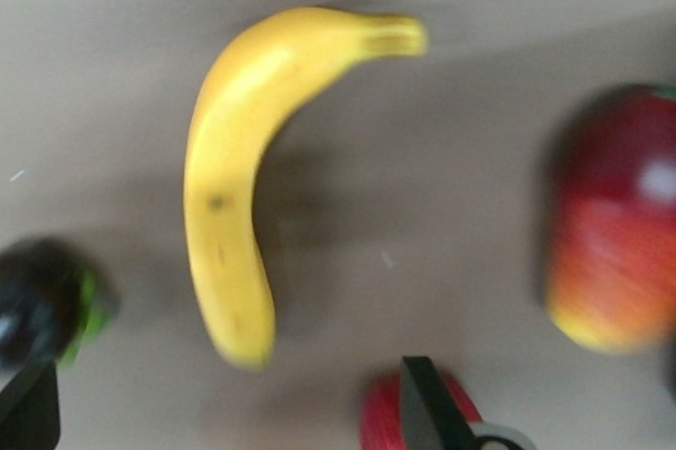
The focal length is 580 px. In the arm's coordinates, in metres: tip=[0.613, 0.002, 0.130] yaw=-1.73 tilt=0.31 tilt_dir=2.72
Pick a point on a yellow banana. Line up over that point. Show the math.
Yellow banana: pixel (237, 192)
Where the gripper would land: (269, 176)
Offset right in the image ≈ -0.010 m
Offset up in the image ≈ 0.008 m, after correcting for the viewing angle (in raw pixels, the point is below the landing spot)
Image right, in the arm's axes = (cos(yaw), sin(yaw)) = (cos(-1.73), sin(-1.73)) = (-0.159, -0.987)
Image up, in the arm's axes = (-sin(yaw), cos(yaw)) = (0.987, -0.159)
Move = offset right · image right + offset up · image up = -0.010 · (-0.159, -0.987) + 0.008 · (0.987, -0.159) = (0.009, 0.009) m
Goal = tip + move = (0.613, 0.002) + (0.009, 0.009) = (0.622, 0.011) m
Distance to move = √(0.009² + 0.009²) = 0.013 m
Lined up already (within 0.02 m)? 0.013 < 0.02, so yes
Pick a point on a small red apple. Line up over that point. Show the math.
Small red apple: pixel (384, 446)
Where the gripper would land: (269, 176)
Offset right in the image ≈ 0.057 m
Offset up in the image ≈ -0.122 m
Image right, in the arm's axes = (cos(yaw), sin(yaw)) = (cos(-1.73), sin(-1.73)) = (-0.159, -0.987)
Image up, in the arm's axes = (-sin(yaw), cos(yaw)) = (0.987, -0.159)
Move = offset right · image right + offset up · image up = 0.057 · (-0.159, -0.987) + (-0.122) · (0.987, -0.159) = (-0.129, -0.037) m
Goal = tip + move = (0.613, 0.002) + (-0.129, -0.037) = (0.484, -0.035) m
Distance to move = √((-0.129)² + (-0.037)²) = 0.134 m
Lined up already (within 0.02 m)? 0.134 ≥ 0.02, so no
